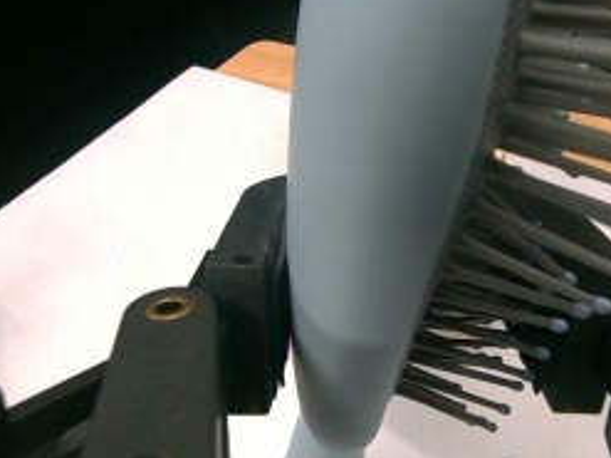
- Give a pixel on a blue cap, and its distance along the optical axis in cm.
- not in the image
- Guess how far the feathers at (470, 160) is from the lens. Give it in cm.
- not visible
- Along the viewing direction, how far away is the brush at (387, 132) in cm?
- approximately 5.5 cm
